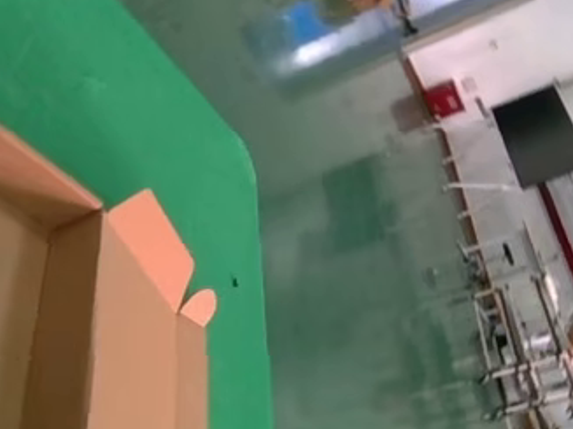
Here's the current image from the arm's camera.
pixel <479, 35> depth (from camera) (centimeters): 671.9
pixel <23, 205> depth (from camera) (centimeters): 52.5
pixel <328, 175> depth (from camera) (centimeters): 385.0
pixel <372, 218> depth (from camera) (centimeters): 421.8
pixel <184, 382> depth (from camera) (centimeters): 63.5
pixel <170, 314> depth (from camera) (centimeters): 65.2
